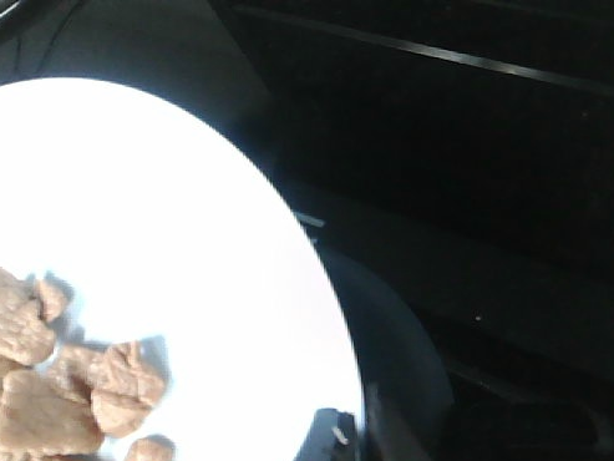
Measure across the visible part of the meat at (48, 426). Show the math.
Actual size ~ 1.7 cm
Edges: (44, 454), (55, 384)
Size in pixels = sqrt((55 - 44)**2 + (454 - 384)**2) = 71 px
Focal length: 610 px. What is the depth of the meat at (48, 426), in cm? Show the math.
Depth = focal length * actual size / size in pixels = 610 * 1.7 / 71 = 14.6 cm
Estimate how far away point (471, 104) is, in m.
0.19
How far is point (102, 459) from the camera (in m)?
0.15
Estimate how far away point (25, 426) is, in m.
0.14
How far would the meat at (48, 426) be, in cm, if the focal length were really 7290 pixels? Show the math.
Depth = focal length * actual size / size in pixels = 7290 * 1.7 / 71 = 174.5 cm
